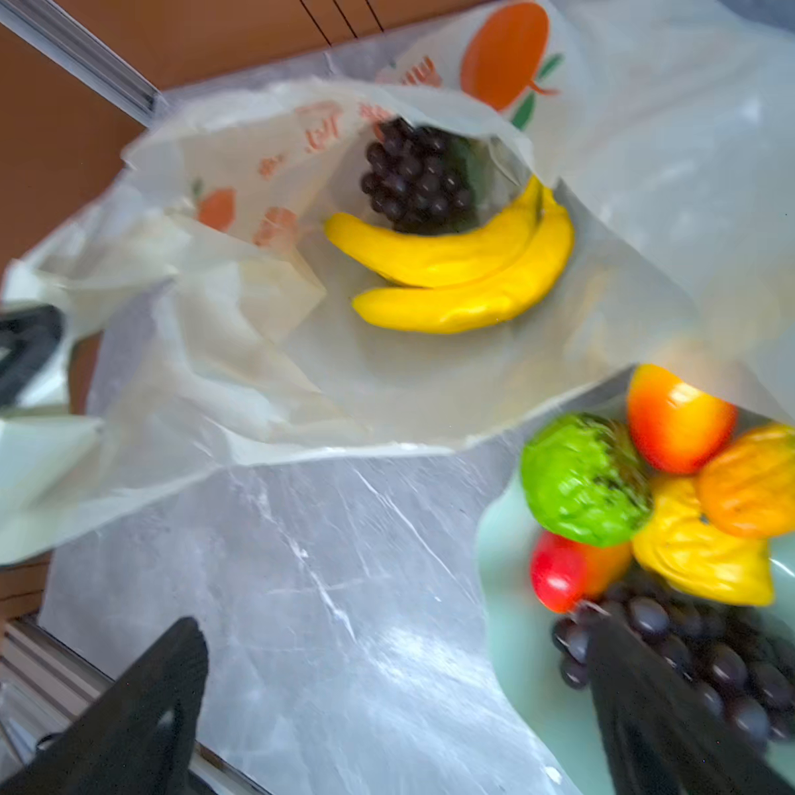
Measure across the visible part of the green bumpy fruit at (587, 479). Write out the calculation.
True size ≈ 6.5 cm
Edges: (526, 498), (642, 464)
Size in pixels = √((642 − 526)² + (498 − 464)²) = 121 px
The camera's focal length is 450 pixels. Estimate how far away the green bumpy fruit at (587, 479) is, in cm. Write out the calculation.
Distance = focal length × true size / size in pixels = 450 × 6.5 / 121 = 24.2 cm
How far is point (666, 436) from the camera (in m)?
0.23
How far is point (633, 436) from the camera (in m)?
0.25
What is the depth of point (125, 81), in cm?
64.5
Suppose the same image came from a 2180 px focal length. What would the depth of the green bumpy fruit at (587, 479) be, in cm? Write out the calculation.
Distance = focal length × true size / size in pixels = 2180 × 6.5 / 121 = 117.1 cm
